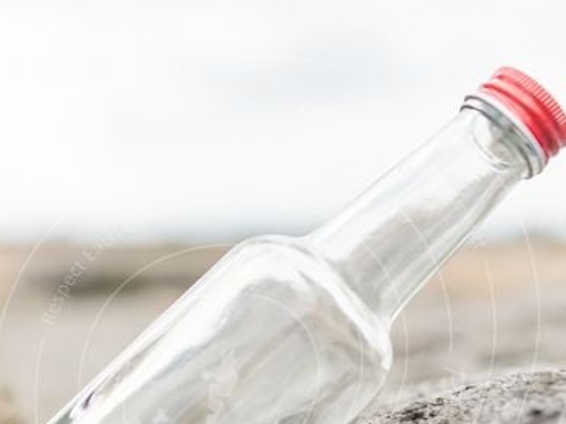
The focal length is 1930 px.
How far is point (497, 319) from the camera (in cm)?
75.7
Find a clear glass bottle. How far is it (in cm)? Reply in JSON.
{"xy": [216, 406], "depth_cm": 56.8}
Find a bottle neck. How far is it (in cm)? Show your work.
Position in the image: (426, 207)
Opposite edges: (346, 281), (515, 124)
Apparent size = √((515 - 346)² + (281 - 124)²) = 231 px
Real size ≈ 6.6 cm
Depth = focal length × real size / apparent size = 1930 × 6.6 / 231 = 55.1 cm
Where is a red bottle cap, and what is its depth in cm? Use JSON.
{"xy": [531, 107], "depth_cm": 53.6}
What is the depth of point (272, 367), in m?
0.565
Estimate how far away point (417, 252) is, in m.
0.551
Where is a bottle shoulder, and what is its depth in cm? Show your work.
Position in the image: (306, 272)
Opposite edges: (236, 244), (389, 327)
Apparent size = √((389 - 236)² + (327 - 244)²) = 174 px
Real size ≈ 5.1 cm
Depth = focal length × real size / apparent size = 1930 × 5.1 / 174 = 56.6 cm
